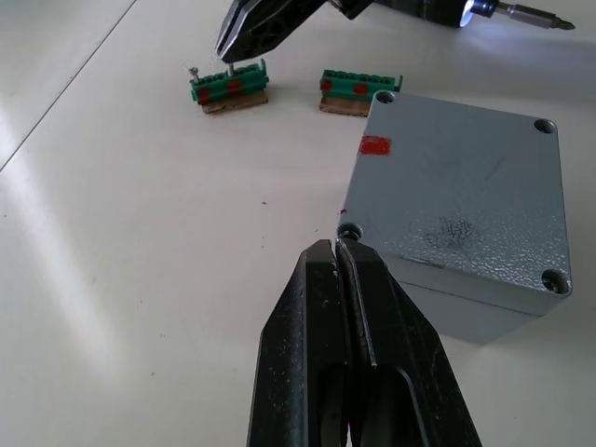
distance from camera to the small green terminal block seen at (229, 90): 22.5 centimetres
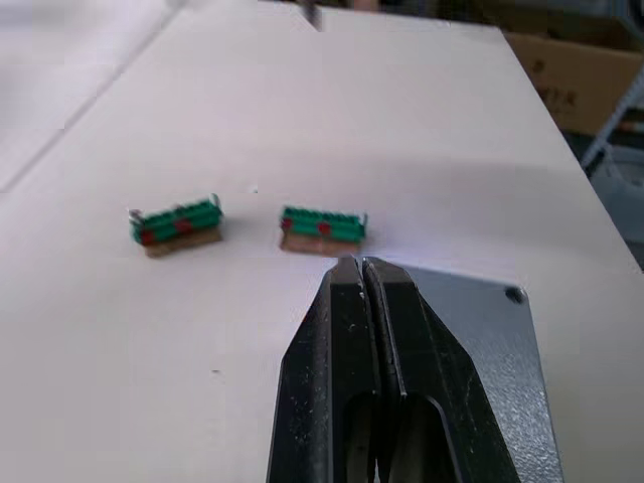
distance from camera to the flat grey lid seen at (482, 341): 13.6 centimetres
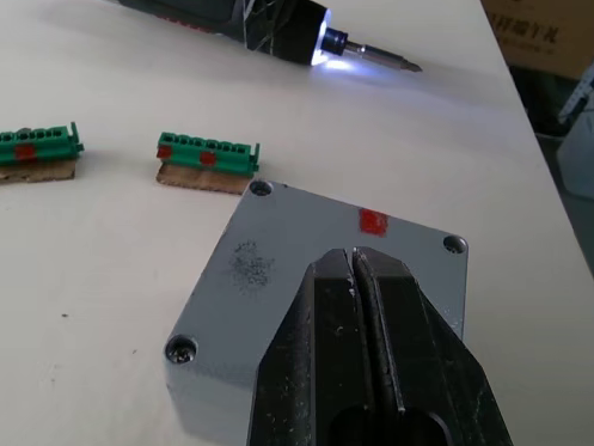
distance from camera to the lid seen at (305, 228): 14.9 centimetres
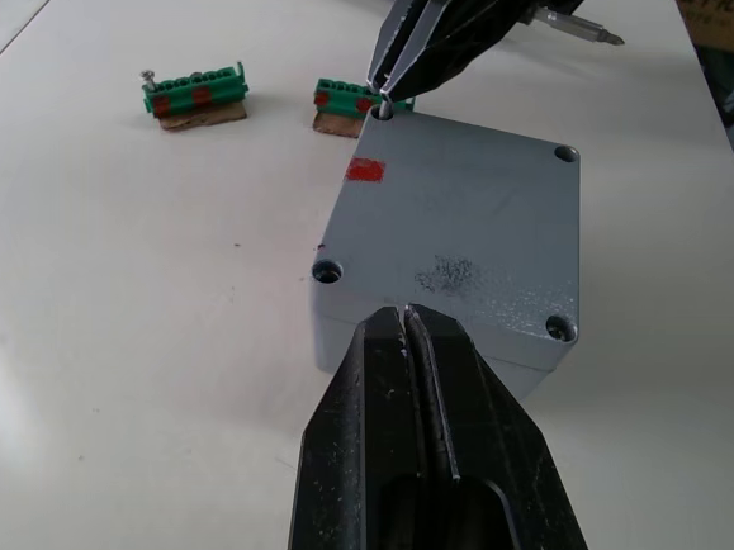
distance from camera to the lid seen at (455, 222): 14.7 centimetres
